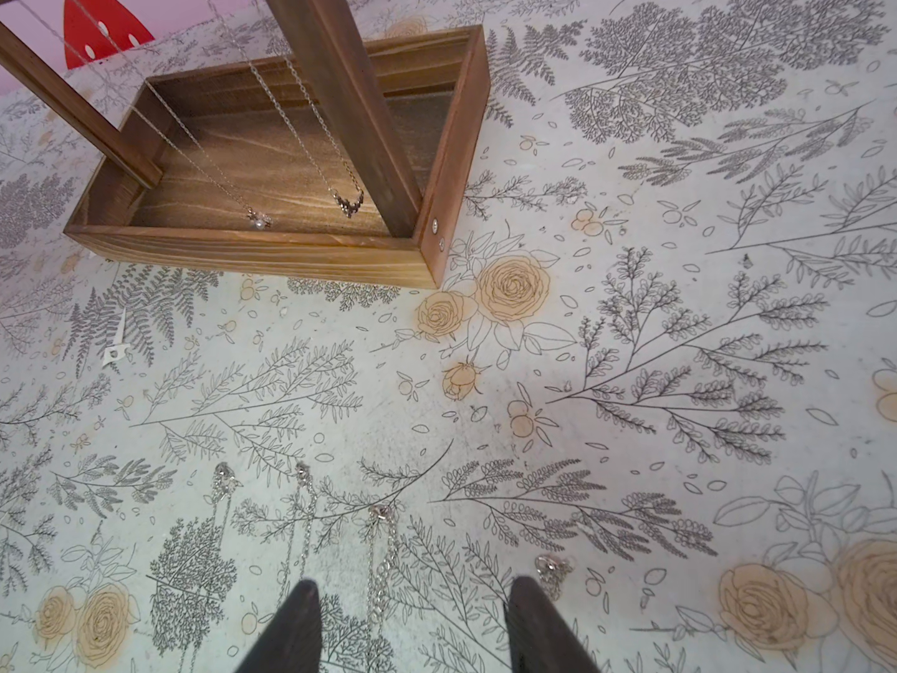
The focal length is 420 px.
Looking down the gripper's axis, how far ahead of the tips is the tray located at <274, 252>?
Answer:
Approx. 18.1 cm
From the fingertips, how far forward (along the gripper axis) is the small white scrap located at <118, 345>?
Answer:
Approx. 20.6 cm
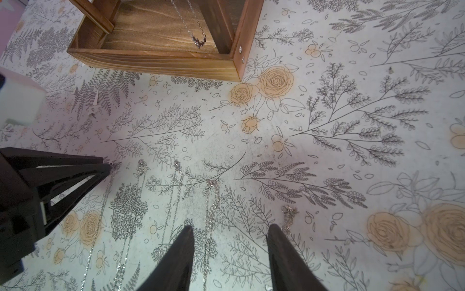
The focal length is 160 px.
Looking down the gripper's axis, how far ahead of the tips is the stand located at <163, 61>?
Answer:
Approx. 15.4 cm
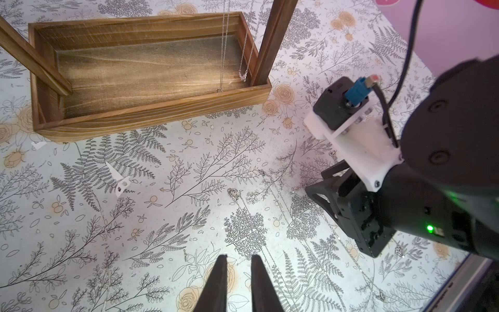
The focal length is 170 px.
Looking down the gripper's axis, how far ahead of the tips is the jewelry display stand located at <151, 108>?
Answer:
Approx. 16.8 cm
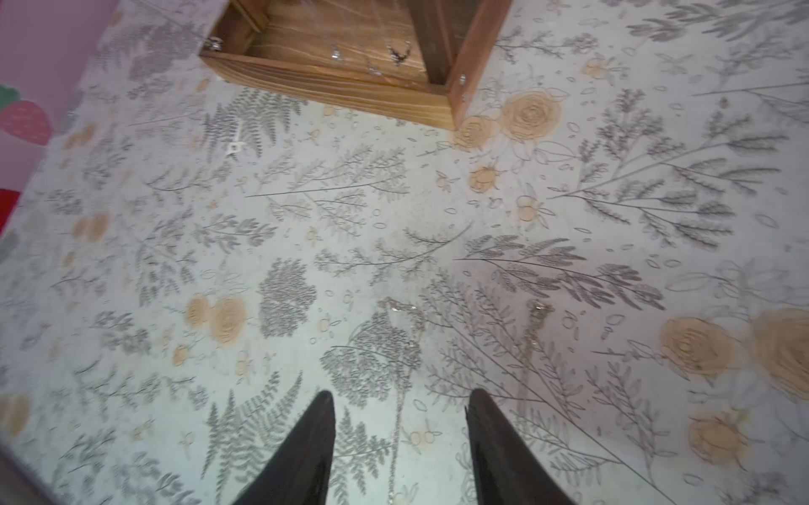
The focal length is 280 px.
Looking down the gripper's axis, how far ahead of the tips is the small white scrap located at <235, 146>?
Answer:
Approx. 22.7 cm
